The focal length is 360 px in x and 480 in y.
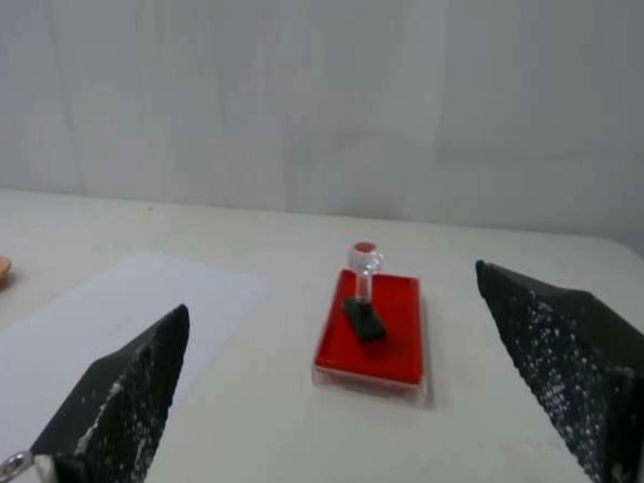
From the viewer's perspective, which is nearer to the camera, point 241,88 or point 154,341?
point 154,341

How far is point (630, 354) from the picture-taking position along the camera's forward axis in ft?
0.245

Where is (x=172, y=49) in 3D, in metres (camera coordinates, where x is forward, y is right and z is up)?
(0.552, -0.237, 0.229)

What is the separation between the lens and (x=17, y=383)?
0.908 feet

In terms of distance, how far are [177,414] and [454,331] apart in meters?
0.261

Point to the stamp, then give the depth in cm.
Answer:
[364, 294], 32.0 cm

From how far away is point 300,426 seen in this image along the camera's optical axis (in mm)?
261

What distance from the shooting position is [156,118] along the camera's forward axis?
58.7 cm

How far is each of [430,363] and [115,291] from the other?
34.3 centimetres

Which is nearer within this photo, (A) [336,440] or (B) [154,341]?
(B) [154,341]

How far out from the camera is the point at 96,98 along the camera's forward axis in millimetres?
595

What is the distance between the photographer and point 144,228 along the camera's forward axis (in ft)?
1.755

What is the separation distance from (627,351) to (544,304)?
18 millimetres

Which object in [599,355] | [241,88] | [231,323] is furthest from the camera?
[241,88]

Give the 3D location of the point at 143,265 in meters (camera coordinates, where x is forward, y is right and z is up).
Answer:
(0.444, -0.228, -0.023)

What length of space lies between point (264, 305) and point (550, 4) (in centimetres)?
46.5

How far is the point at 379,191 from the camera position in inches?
22.25

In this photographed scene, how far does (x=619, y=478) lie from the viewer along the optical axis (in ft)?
0.250
